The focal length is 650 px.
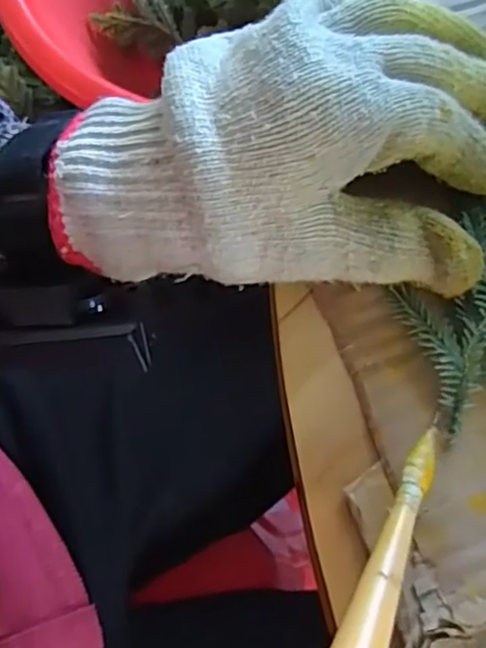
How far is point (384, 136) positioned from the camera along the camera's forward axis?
0.192m

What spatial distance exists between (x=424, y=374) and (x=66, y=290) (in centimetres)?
12.6

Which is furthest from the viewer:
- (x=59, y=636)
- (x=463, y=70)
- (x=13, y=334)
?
(x=59, y=636)

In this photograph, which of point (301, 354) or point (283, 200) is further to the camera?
point (301, 354)

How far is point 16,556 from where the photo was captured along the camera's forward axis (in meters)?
0.334

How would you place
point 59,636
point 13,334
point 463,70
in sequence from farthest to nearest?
point 59,636 → point 13,334 → point 463,70

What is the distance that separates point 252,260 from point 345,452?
2.79 inches

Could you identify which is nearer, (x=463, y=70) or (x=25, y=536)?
(x=463, y=70)

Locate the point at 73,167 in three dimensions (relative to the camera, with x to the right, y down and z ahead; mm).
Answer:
(-57, -53, 218)

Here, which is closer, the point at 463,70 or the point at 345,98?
the point at 345,98

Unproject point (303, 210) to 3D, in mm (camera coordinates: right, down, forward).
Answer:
(20, -37, 206)

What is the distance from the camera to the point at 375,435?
0.732 feet

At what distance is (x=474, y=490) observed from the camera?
21.2 cm

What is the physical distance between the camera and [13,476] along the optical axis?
36.3 centimetres

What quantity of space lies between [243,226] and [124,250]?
4.5 centimetres

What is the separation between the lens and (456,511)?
0.211 m

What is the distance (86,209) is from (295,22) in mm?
92

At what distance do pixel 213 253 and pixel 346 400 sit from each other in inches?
2.71

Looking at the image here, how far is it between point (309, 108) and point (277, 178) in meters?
0.024

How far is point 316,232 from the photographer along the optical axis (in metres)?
0.209

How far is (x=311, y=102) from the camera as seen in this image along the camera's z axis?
187mm

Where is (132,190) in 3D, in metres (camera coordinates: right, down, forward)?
(-0.036, -0.044, 0.212)

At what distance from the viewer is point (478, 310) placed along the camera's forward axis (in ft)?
0.716
